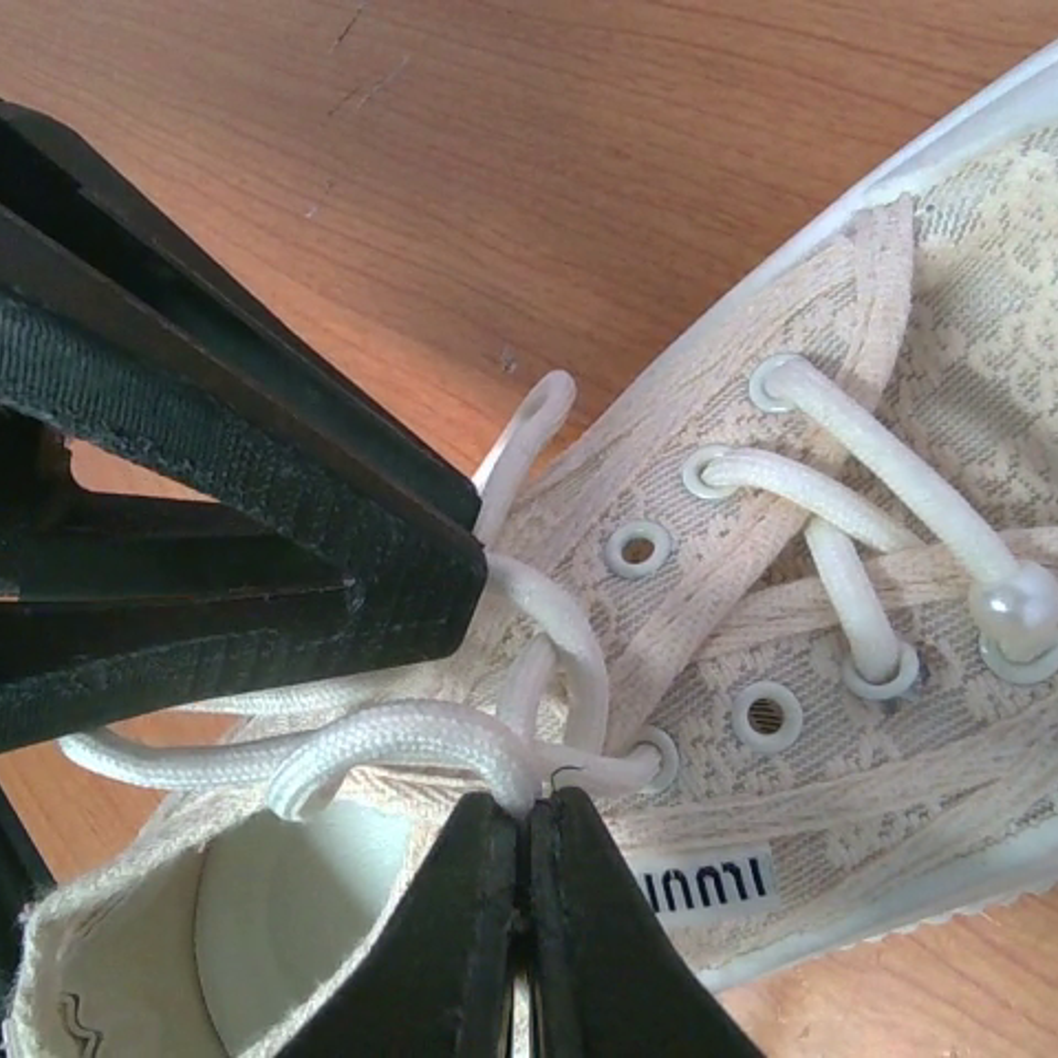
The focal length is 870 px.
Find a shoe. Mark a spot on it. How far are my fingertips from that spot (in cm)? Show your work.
Where the fingertips would meet: at (522, 833), depth ≈ 9.5 cm
Shoe: at (851, 607), depth ≈ 10.7 cm
Ahead = object depth - fingertip depth = 10.7 - 9.5 = 1.2 cm
Right of the fingertips ≈ 4.1 cm
Down from the fingertips ≈ -2.4 cm
Total distance = √(ahead² + right² + down²) = √(1.2² + 4.1² + (-2.4)²) = 4.9 cm
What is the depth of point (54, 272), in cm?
7.9
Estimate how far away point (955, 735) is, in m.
0.103
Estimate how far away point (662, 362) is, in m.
0.135
